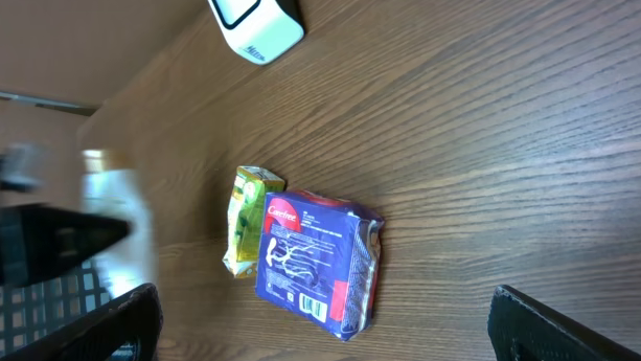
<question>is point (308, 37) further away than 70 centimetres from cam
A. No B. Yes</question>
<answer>A.</answer>
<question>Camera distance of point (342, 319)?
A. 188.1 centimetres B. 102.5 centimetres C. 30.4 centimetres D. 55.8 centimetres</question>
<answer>C.</answer>
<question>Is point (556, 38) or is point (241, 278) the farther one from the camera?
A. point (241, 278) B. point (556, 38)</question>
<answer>A.</answer>
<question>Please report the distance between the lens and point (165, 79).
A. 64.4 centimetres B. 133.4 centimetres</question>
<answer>A.</answer>
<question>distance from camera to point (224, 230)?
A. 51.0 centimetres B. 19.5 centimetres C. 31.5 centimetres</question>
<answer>A.</answer>
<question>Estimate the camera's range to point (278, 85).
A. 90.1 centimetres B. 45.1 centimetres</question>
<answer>B.</answer>
